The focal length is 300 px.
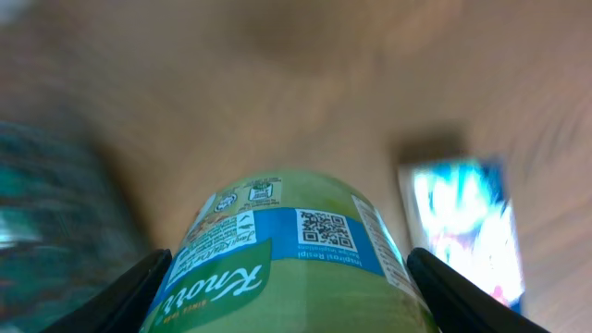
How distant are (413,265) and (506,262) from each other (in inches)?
8.45

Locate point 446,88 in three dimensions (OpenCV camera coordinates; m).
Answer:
(0.155, -0.078, 0.303)

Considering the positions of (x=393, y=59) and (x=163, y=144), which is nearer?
(x=393, y=59)

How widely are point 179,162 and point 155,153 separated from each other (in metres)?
0.031

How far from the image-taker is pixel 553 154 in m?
0.291

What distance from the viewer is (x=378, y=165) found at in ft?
1.020

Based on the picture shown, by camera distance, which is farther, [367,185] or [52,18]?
[52,18]

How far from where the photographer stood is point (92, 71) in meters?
0.347

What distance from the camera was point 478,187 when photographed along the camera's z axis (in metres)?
0.245

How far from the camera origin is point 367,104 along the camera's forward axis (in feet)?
1.023

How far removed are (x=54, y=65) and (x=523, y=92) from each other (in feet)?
1.697

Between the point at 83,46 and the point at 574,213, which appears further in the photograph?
the point at 83,46

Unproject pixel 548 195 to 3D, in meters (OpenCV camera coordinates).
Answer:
(0.251, 0.030, 0.292)

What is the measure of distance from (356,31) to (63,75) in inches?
13.46

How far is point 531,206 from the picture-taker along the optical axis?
0.294 m

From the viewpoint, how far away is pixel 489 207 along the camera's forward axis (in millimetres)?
243

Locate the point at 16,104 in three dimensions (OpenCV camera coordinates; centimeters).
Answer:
(-33.4, -7.2, 35.8)

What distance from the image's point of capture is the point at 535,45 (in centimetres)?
29.3

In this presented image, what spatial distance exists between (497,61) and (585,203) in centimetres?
16.2

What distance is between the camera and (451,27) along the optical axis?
30.2 cm

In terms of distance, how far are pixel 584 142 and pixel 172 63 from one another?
1.413 ft
